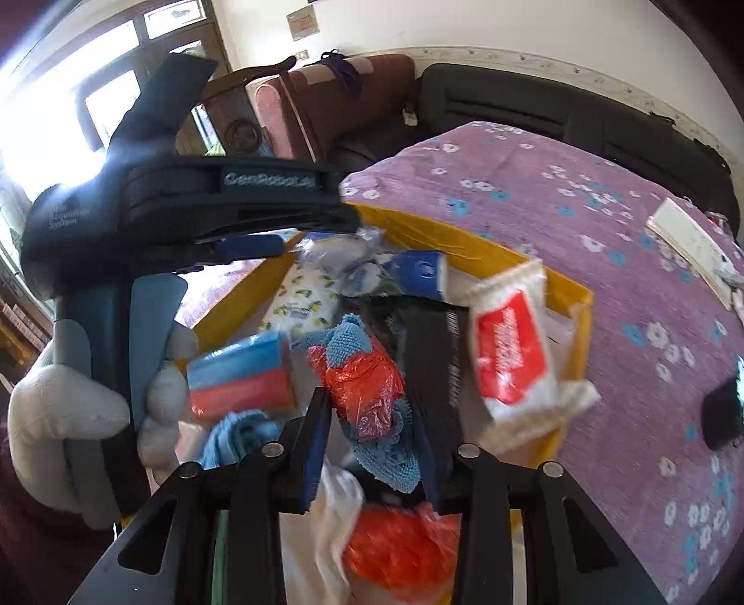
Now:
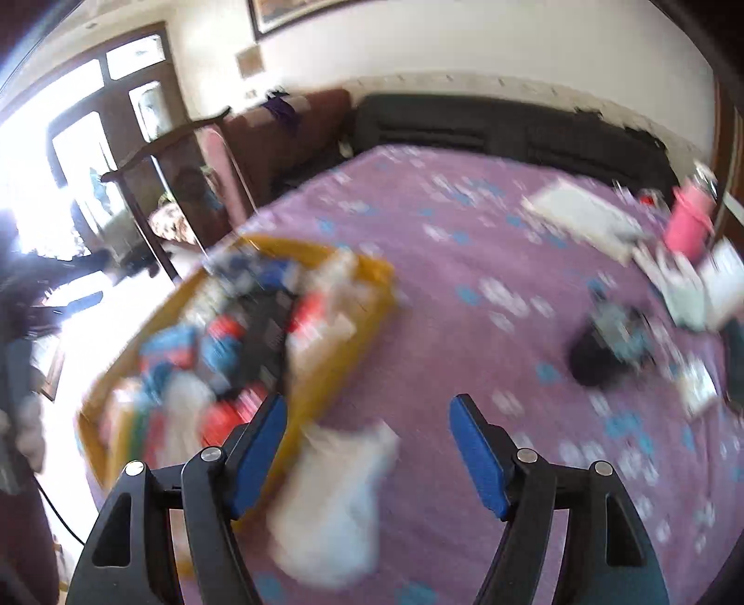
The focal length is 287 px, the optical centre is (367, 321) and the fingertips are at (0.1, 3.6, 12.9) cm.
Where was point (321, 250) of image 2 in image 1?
[479, 244]
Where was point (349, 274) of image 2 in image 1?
[542, 295]
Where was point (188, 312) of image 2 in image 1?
[271, 316]
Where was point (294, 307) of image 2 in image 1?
[465, 328]
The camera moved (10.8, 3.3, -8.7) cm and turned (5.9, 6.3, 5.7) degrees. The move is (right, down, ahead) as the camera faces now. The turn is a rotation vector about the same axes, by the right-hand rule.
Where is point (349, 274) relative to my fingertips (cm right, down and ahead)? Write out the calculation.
Match in image 1: (542, 295)
Lens distortion: too large to triangulate
Estimated depth: about 25.4 cm
Right of the camera = (x - centre x) * depth / focal length = (349 - 367) * 25.4 / 287 = -1.6 cm
Down from the camera = (y - centre y) * depth / focal length = (274 - 321) * 25.4 / 287 = -4.2 cm
Offset = (right, down, depth) - fingertips = (-1.6, -4.2, 25.4) - (0.1, 3.6, 12.9) = (-1.7, -7.8, 12.5) cm
Between the fingers? no
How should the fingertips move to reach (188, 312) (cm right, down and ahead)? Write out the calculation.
Match in image 1: (271, 316)
Lens distortion: too large to triangulate
Estimated depth: about 27.6 cm
Right of the camera: about -20.1 cm
Down from the camera: about -1.0 cm
Offset = (right, down, depth) - fingertips = (-20.1, -1.0, 27.6) - (0.1, 3.6, 12.9) = (-20.2, -4.6, 14.7) cm
Between the fingers? no
